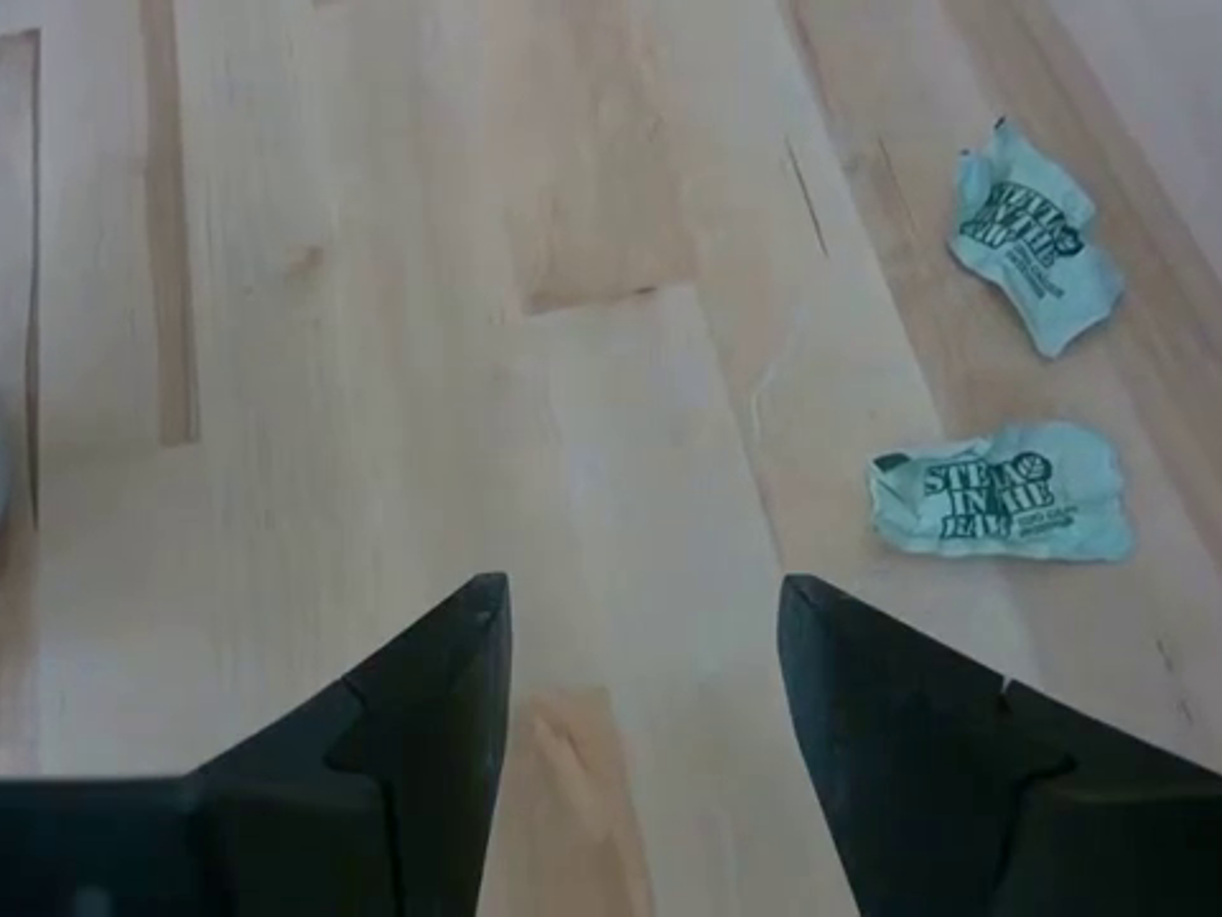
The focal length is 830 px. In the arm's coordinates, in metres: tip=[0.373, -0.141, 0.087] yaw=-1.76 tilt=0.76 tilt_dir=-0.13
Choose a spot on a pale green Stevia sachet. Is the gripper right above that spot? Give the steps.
Pale green Stevia sachet: at (1014, 492)
Spot straight below the gripper: (640, 693)
Gap right in the image ~ 0.083 m
Gap up in the image ~ 0.040 m
Image right, in the arm's axes = (cos(yaw), sin(yaw)) = (cos(-1.76), sin(-1.76)) = (-0.188, -0.982)
Image up, in the arm's axes = (-sin(yaw), cos(yaw)) = (0.982, -0.188)
Move = gap right * image right + gap up * image up = 0.083 * (-0.188, -0.982) + 0.040 * (0.982, -0.188) = (0.024, -0.089) m
Goal = tip + move = (0.373, -0.141) + (0.024, -0.089) = (0.397, -0.230) m
Distance to move = sqrt(0.024**2 + (-0.089)**2) = 0.092 m
Lined up (within 0.02 m)? 0.092 >= 0.02, so no
